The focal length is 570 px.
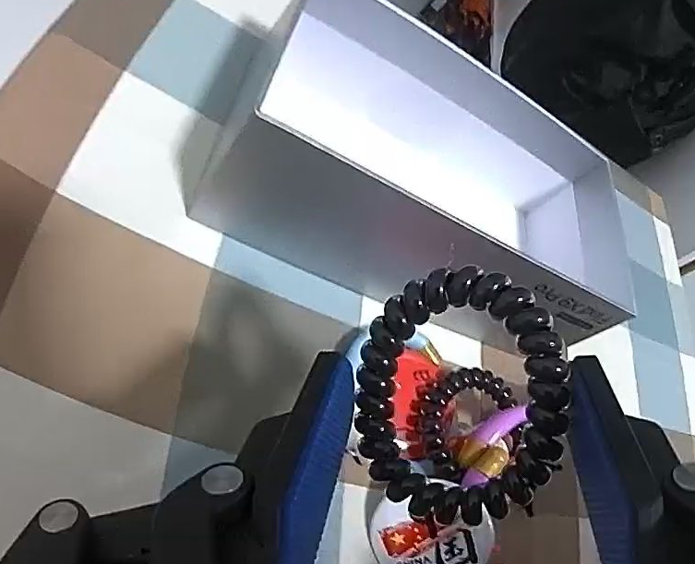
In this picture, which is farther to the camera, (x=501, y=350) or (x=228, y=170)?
(x=501, y=350)

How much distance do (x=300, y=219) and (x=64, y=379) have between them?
0.094 m

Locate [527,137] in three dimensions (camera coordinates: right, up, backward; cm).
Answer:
(8.8, 7.2, -26.5)

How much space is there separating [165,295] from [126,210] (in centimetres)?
3.3

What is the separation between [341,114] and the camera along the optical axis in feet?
0.857

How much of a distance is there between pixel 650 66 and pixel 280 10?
1.318 feet

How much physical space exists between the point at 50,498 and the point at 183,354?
0.214 feet

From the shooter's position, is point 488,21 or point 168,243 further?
point 488,21

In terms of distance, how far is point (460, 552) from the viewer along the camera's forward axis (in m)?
0.188

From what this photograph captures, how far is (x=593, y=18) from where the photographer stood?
1.684ft

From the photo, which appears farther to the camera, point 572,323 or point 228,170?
point 572,323

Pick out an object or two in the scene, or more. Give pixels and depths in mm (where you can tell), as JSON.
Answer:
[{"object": "purple ring", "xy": [495, 431]}, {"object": "counter", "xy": [22, 305], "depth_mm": 155}, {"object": "open silver-grey box", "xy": [419, 148], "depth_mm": 278}, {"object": "white round badge", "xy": [437, 546], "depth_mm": 185}, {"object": "large black spiral hair tie", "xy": [456, 388]}]

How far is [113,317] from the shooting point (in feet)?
0.562

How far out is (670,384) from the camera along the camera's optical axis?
0.326m

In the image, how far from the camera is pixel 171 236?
0.194 metres

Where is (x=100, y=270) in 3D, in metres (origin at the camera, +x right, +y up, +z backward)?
(-0.082, 0.002, -0.175)

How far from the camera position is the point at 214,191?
185mm

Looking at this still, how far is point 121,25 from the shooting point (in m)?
0.211
